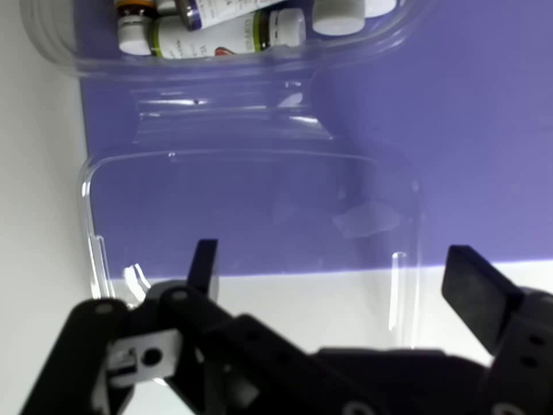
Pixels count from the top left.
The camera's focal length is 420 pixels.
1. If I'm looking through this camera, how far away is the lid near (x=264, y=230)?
~235 mm
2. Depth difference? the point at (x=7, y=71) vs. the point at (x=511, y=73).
~70 mm
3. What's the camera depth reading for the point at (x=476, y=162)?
~207 mm
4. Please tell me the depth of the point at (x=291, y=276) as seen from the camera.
~233 mm
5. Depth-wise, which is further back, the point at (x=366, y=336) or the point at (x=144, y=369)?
The point at (x=366, y=336)
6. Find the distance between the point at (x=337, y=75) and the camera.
~220 mm
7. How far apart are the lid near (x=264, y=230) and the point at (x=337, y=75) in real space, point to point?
~91 mm
